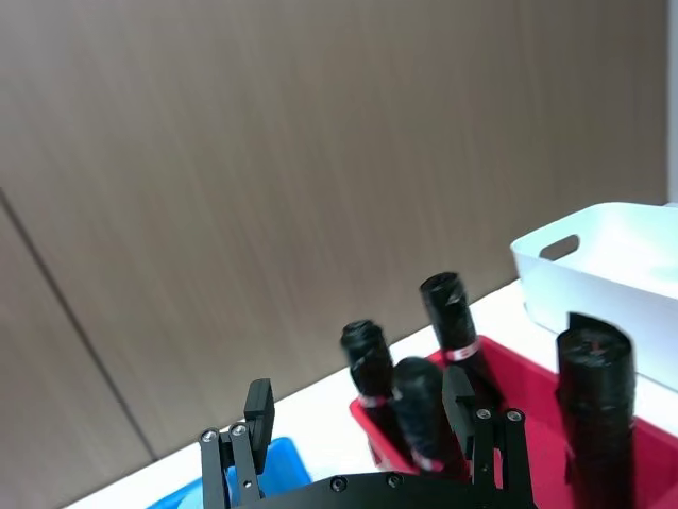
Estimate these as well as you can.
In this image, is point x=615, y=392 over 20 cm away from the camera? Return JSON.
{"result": true}
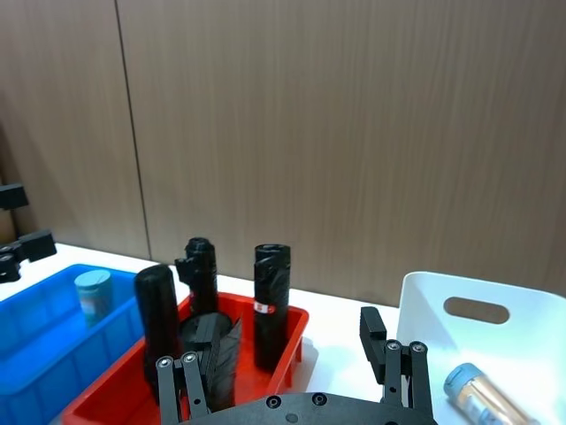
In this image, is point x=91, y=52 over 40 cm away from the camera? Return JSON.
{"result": true}
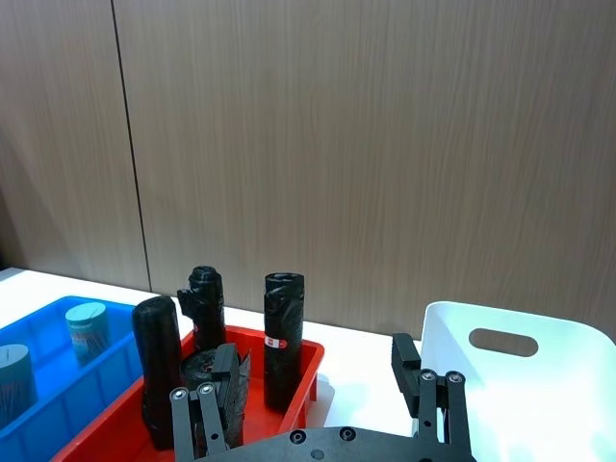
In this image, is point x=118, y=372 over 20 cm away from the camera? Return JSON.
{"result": true}
